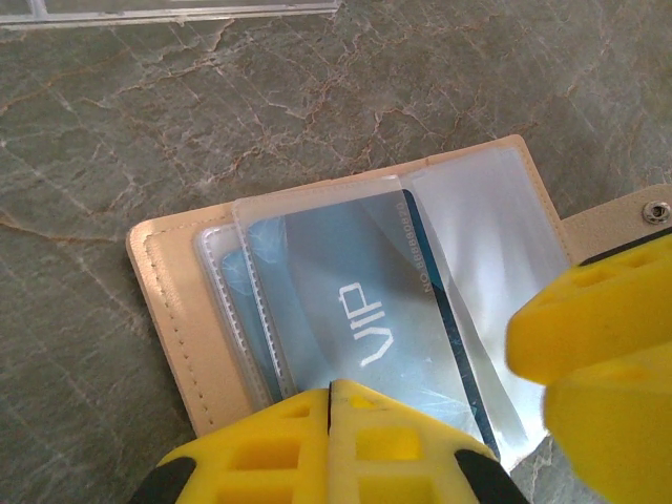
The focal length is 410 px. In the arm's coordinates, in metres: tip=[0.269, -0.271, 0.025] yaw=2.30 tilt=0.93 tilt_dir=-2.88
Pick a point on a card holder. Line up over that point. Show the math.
Card holder: pixel (169, 305)
Where the gripper would land: (307, 405)
Error right in the image ≈ -0.037 m
Error up in the image ≈ 0.022 m
Image right, in the arm's axes = (cos(yaw), sin(yaw)) = (cos(2.30), sin(2.30)) = (-0.666, 0.746)
Image up, in the arm's axes = (-sin(yaw), cos(yaw)) = (-0.746, -0.666)
Move = error right × image right + error up × image up = -0.037 × (-0.666, 0.746) + 0.022 × (-0.746, -0.666) = (0.008, -0.042) m
Goal = tip + move = (0.269, -0.271) + (0.008, -0.042) = (0.277, -0.313) m
Distance to move = √(0.008² + (-0.042)²) = 0.043 m
Lined up before the move (within 0.02 m)? 0.043 ≥ 0.02, so no
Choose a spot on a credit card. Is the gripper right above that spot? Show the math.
Credit card: pixel (357, 315)
Where the gripper would land: (307, 405)
Error right in the image ≈ 0.009 m
Error up in the image ≈ 0.022 m
Image right, in the arm's axes = (cos(yaw), sin(yaw)) = (cos(2.30), sin(2.30)) = (-0.666, 0.746)
Image up, in the arm's axes = (-sin(yaw), cos(yaw)) = (-0.746, -0.666)
Move = error right × image right + error up × image up = 0.009 × (-0.666, 0.746) + 0.022 × (-0.746, -0.666) = (-0.022, -0.008) m
Goal = tip + move = (0.269, -0.271) + (-0.022, -0.008) = (0.247, -0.279) m
Distance to move = √((-0.022)² + (-0.008)²) = 0.023 m
Lined up (within 0.02 m)? 0.023 ≥ 0.02, so no
